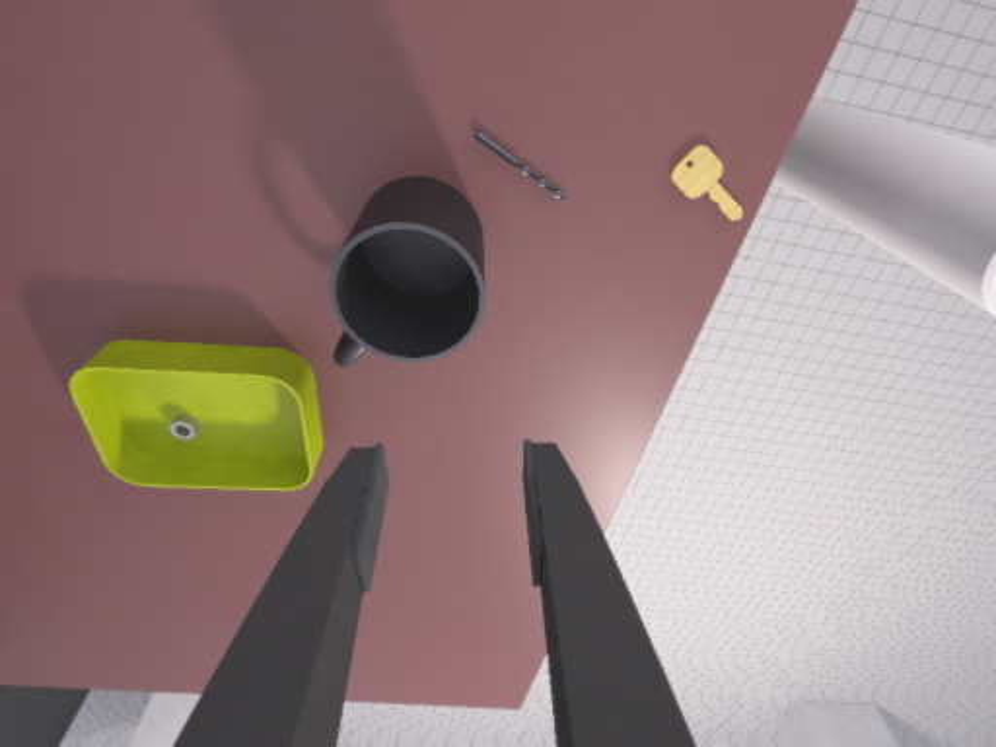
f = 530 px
Query: how much to nudge the hand left or right for the drill bit
A. left 2.9 cm B. right 2.9 cm
Result: B. right 2.9 cm
Query: Report the distance the surface at (483, 497) lies ahead of the fingertips along the gripper's heading.
A. 13.8 cm B. 20.2 cm
Result: B. 20.2 cm
Query: How far is the nut from the end of the gripper fingers?
A. 32.6 cm B. 135.0 cm C. 66.4 cm
Result: A. 32.6 cm
Query: With 9 cm more along my pointing direction, would I still be short of the key?
A. Yes B. No
Result: A. Yes
Query: how far r the fingers from the tray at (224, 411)
A. 13.9 cm B. 65.1 cm C. 30.0 cm
Result: C. 30.0 cm
